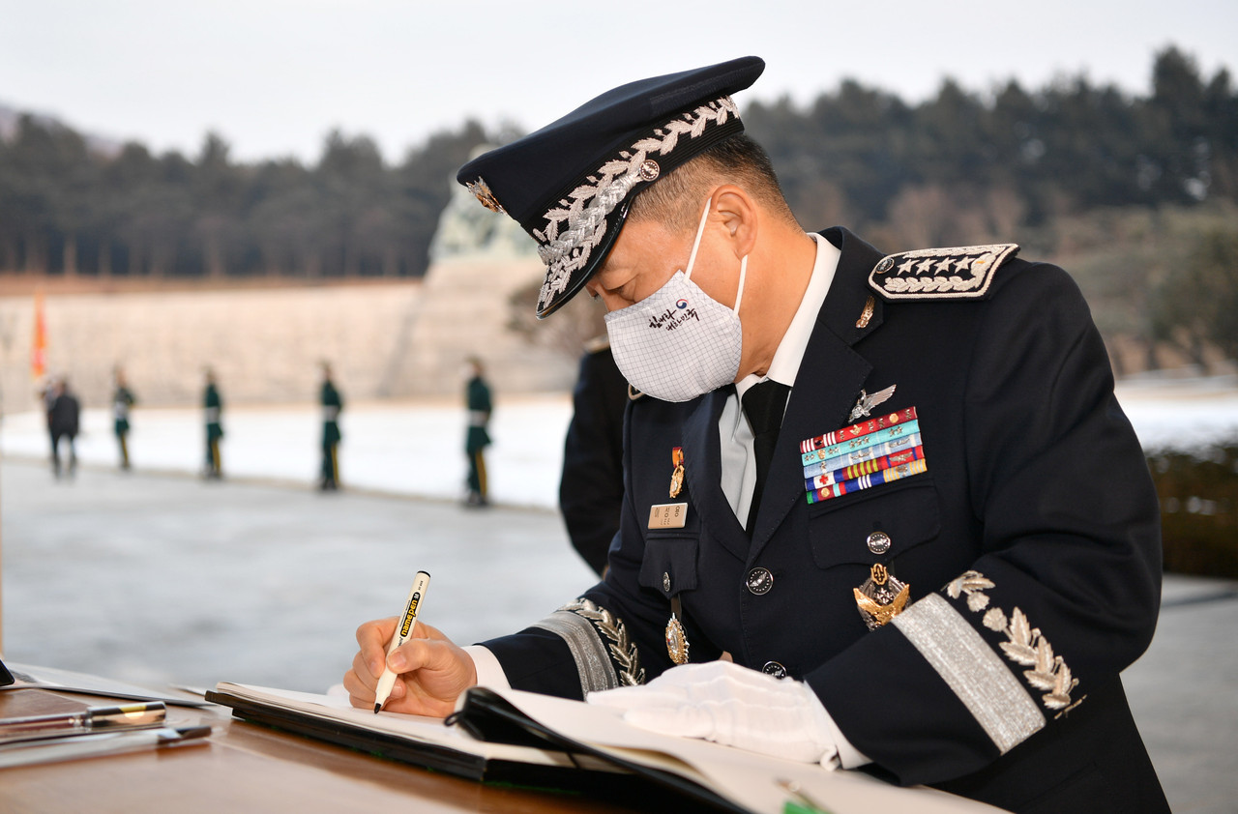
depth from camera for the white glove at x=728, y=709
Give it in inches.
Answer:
Around 45.7 in.
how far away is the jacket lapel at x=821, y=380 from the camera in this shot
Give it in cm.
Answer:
143.0 cm.
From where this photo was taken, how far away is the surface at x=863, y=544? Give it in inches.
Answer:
53.7 in.
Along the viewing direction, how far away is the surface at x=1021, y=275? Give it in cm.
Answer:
Maybe 135.4 cm.
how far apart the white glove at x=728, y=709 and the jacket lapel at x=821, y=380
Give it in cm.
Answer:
Roughly 37.9 cm in a straight line.
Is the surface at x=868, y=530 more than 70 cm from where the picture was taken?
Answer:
yes
